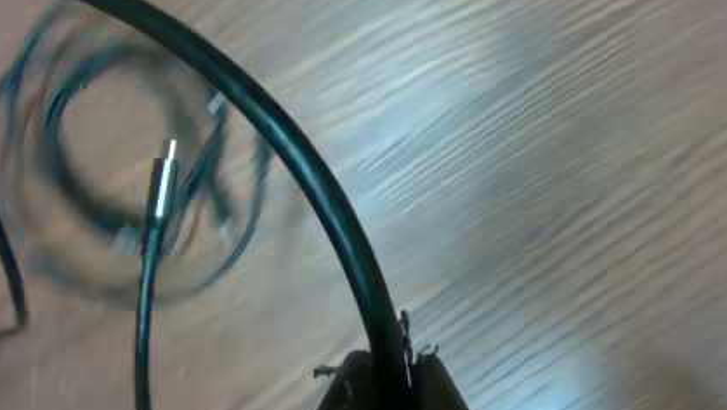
**Question:** Is pixel <391, 188> nearer than 30 inches to the camera or not? Answer yes or no.
**Answer:** Yes

**Question:** What's the depth of pixel <169, 304> in this frame?
**Answer:** 14.7 inches

**Question:** How far away from the viewer does pixel <283, 101> sit?
**Answer:** 14.1 inches

**Question:** From where this photo was taken, how far away is pixel <696, 374>?
**Answer:** 13.0 inches

